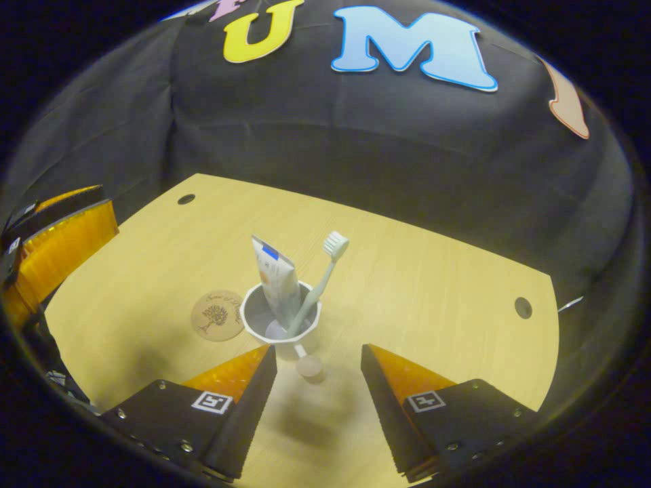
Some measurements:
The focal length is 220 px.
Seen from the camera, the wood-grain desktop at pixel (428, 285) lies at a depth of 32 cm.
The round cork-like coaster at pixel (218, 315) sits 27 cm from the camera.
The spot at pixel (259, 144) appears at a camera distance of 59 cm.
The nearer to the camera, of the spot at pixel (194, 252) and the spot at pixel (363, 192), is the spot at pixel (194, 252).
